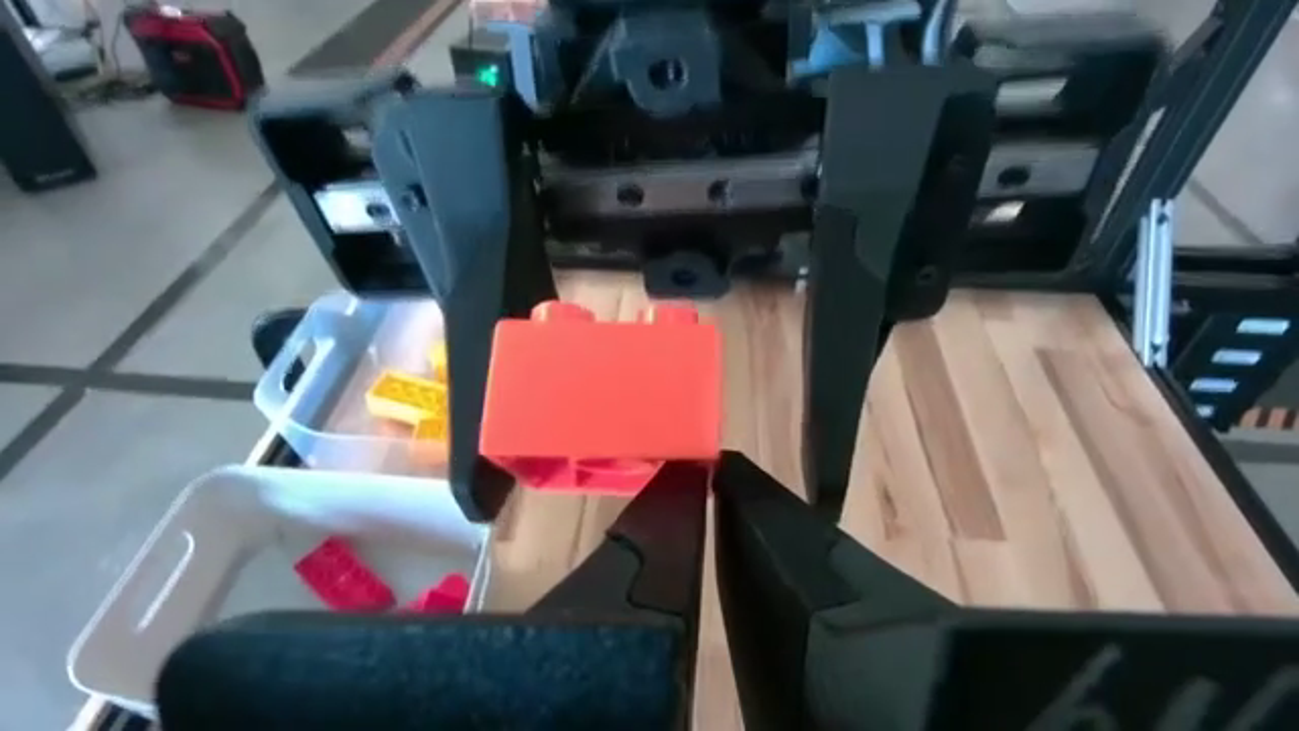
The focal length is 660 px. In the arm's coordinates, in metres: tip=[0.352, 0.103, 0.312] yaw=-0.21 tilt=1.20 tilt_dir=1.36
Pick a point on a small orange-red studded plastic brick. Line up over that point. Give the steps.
Small orange-red studded plastic brick: at (603, 396)
Where the gripper would land: (715, 486)
Offset right in the picture ≈ -0.017 m
Offset up in the picture ≈ 0.004 m
Picture right, in the arm's axes = (cos(yaw), sin(yaw)) = (cos(-0.21), sin(-0.21)) = (0.978, -0.208)
Picture up, in the arm's axes = (-sin(yaw), cos(yaw)) = (0.208, 0.978)
Move = offset right × picture right + offset up × picture up = -0.017 × (0.978, -0.208) + 0.004 × (0.208, 0.978) = (-0.016, 0.007) m
Goal = tip + move = (0.352, 0.103) + (-0.016, 0.007) = (0.336, 0.110) m
Length of the move = √((-0.016)² + 0.007²) = 0.017 m
Lined up before the move (within 0.02 m)? 0.017 < 0.02, so yes
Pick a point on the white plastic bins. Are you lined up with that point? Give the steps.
White plastic bins: at (143, 591)
Where the gripper would land: (715, 486)
Offset right in the picture ≈ -0.301 m
Offset up in the picture ≈ 0.123 m, ignoring height (the point only appears below the landing spot because of the viewpoint)
Picture right, in the arm's axes = (cos(yaw), sin(yaw)) = (cos(-0.21), sin(-0.21)) = (0.978, -0.208)
Picture up, in the arm's axes = (-sin(yaw), cos(yaw)) = (0.208, 0.978)
Move = offset right × picture right + offset up × picture up = -0.301 × (0.978, -0.208) + 0.123 × (0.208, 0.978) = (-0.269, 0.183) m
Goal = tip + move = (0.352, 0.103) + (-0.269, 0.183) = (0.083, 0.286) m
Length of the move = √((-0.269)² + 0.183²) = 0.325 m
Lined up (within 0.02 m)? 0.325 ≥ 0.02, so no
